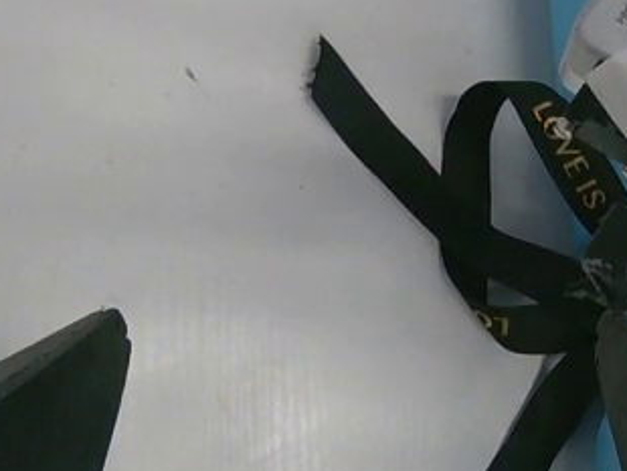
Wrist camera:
The camera sees the point at (393,423) at a depth of 33 centimeters.
The depth at the point at (187,290) is 31 centimeters.
From the lens, the point at (57,172) is about 31 centimeters away.
The picture puts the point at (407,316) at a depth of 34 centimeters.
The 3D distance between the point at (21,170) and the point at (187,290) comes to 8 centimeters.
The distance between the camera and the point at (71,286) comes out to 30 centimeters.
